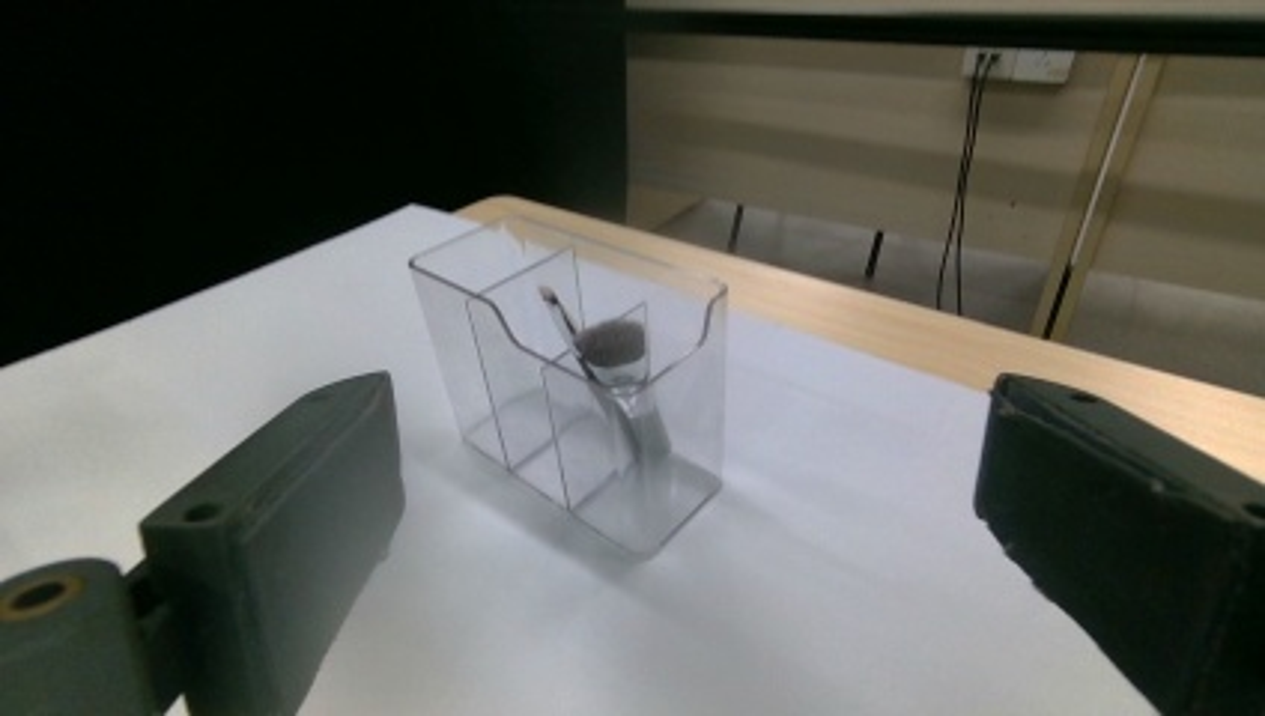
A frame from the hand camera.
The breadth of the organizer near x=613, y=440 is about 134 mm.
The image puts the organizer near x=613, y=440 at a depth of 229 mm.
